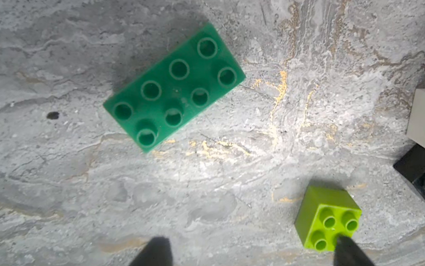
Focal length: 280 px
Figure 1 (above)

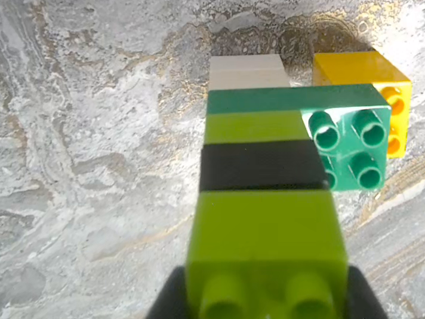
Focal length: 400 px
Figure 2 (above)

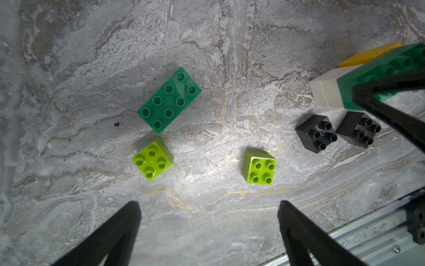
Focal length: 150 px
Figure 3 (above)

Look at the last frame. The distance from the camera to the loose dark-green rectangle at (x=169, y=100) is 151 millimetres.
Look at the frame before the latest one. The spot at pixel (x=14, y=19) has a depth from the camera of 175 millimetres.
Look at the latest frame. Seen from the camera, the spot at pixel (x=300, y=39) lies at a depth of 175 millimetres.
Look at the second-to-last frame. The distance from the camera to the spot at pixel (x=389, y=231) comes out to 226 millimetres.
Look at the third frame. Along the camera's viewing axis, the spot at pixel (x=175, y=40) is 161 millimetres out.
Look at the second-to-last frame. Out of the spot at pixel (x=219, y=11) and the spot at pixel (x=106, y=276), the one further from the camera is the spot at pixel (x=106, y=276).
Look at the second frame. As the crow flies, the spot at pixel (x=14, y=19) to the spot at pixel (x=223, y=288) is 150 millimetres.
